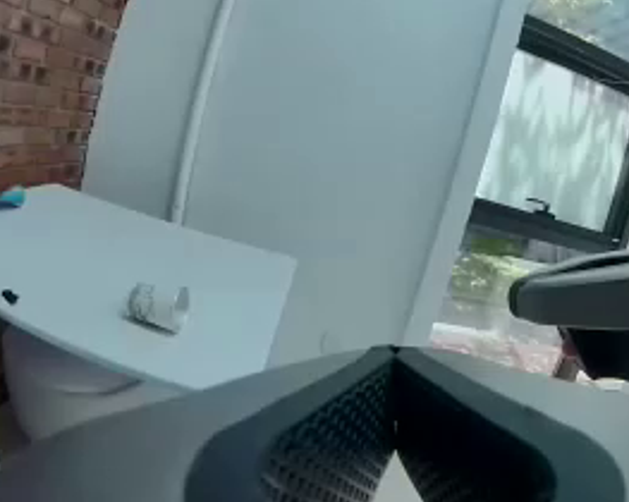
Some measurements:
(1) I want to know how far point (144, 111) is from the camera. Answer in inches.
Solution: 46.8 in
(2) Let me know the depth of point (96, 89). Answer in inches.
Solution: 45.9 in
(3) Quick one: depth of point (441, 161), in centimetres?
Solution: 114.4 cm
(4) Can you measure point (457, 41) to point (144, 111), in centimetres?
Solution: 112.4 cm
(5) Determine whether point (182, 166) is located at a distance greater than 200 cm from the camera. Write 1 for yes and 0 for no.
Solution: 0
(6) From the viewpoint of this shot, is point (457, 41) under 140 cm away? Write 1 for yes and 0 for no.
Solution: 1
